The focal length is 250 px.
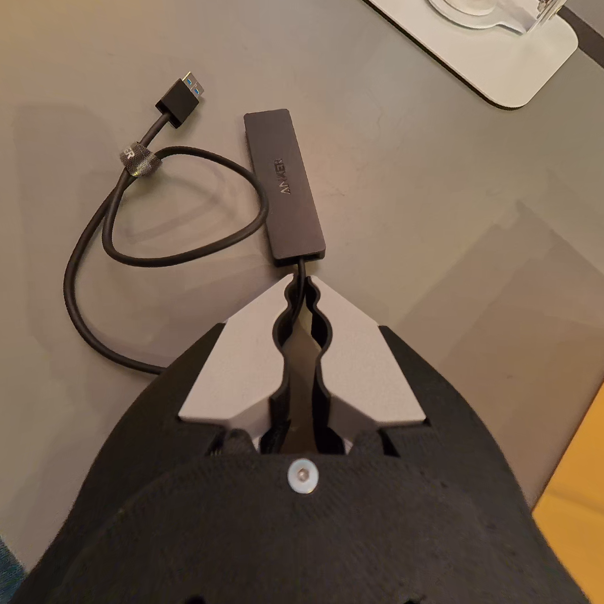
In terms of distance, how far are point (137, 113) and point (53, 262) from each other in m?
0.11

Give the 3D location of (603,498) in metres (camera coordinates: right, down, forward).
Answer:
(0.143, 0.093, 0.120)

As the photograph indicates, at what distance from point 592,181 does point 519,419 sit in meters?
0.22

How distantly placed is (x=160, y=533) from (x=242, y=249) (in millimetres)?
133

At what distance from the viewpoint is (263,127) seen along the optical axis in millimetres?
166

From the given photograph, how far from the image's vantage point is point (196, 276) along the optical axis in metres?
0.15

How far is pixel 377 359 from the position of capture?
8.1 centimetres

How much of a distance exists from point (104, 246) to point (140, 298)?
30mm

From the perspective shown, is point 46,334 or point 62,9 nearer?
point 46,334

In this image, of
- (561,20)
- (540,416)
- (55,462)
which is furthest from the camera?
(561,20)

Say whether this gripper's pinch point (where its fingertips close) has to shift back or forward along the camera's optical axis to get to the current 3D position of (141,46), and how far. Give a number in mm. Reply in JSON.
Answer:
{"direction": "forward", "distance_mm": 28}

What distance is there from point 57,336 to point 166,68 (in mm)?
191

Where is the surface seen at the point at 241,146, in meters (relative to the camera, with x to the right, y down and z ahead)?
(-0.041, -0.106, 0.173)

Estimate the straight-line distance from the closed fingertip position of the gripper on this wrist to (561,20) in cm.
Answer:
39.9

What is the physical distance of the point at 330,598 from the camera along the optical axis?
0.04 metres

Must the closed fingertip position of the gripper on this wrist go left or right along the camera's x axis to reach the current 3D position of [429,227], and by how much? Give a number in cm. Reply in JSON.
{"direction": "right", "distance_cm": 9.0}

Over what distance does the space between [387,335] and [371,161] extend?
0.495 feet

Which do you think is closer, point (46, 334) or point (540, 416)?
point (46, 334)

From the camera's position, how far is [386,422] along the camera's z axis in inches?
2.50

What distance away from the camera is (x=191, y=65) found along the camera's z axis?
0.18 m

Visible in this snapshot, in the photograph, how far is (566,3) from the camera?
0.919 feet

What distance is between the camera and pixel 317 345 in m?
0.15

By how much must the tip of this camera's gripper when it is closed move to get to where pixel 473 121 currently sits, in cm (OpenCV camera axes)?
(14.3, -13.6, 6.0)

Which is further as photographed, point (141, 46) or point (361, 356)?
point (141, 46)

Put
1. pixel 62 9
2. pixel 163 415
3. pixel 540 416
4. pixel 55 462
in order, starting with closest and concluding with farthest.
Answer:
pixel 163 415
pixel 55 462
pixel 540 416
pixel 62 9

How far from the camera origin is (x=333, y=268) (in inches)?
6.32

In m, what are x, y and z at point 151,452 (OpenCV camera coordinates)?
(-0.034, 0.034, 0.057)
